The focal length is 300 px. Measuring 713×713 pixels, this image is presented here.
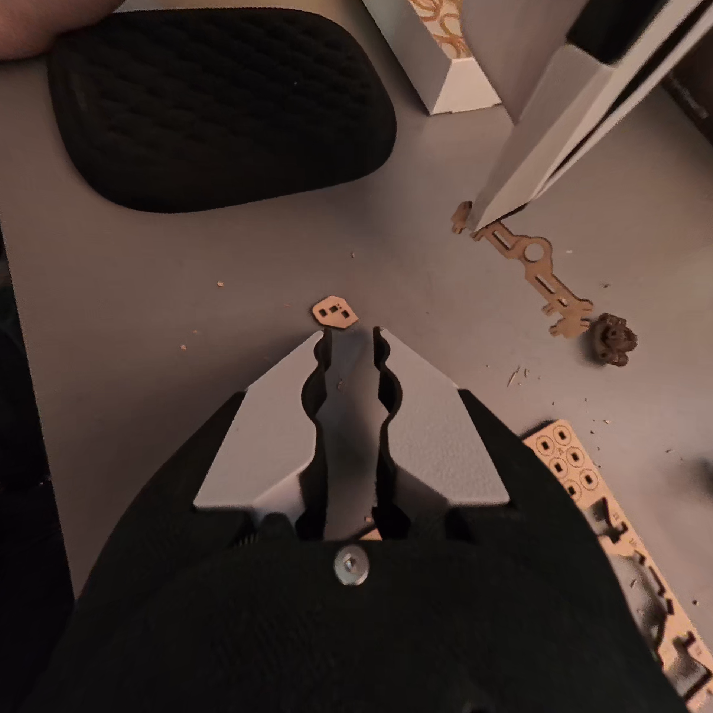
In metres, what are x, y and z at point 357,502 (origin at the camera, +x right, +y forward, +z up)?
(0.000, 0.137, -0.067)

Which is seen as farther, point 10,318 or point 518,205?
point 10,318

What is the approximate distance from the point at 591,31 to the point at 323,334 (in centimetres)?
11.1

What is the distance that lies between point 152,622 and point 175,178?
178 mm

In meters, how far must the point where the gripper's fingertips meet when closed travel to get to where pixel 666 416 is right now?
0.20

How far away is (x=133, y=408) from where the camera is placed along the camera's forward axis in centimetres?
13.2

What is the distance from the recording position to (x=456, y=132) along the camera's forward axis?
216mm

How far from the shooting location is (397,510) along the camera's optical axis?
138 millimetres

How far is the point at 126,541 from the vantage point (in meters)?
0.06

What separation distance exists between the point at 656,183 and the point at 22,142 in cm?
42.4

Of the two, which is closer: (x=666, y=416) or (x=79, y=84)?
(x=79, y=84)

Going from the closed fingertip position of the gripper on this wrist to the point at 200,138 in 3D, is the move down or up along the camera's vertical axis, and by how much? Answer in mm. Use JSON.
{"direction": "up", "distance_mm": 100}

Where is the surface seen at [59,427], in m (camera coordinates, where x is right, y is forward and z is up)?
(-0.124, 0.125, -0.030)

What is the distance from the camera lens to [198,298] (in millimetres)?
150

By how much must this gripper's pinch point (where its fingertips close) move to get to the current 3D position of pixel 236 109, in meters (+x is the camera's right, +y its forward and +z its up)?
(-0.064, 0.010, 0.122)

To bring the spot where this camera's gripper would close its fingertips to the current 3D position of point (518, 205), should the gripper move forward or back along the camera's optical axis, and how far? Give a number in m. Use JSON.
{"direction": "back", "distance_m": 0.037}

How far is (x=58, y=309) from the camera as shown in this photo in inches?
5.41

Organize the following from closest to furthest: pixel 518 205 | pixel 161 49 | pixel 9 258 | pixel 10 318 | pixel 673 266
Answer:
pixel 518 205
pixel 9 258
pixel 161 49
pixel 673 266
pixel 10 318

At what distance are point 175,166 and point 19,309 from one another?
9.7 centimetres

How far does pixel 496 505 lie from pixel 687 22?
141mm

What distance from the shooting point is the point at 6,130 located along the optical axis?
6.15 inches

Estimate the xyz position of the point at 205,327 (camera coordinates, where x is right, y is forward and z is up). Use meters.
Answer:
(-0.074, 0.147, 0.014)

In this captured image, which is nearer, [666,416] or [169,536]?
[169,536]

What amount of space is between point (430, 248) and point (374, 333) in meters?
0.08

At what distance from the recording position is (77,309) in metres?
0.14

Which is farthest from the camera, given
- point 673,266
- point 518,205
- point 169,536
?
point 673,266

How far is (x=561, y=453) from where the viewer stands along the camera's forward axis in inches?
6.17
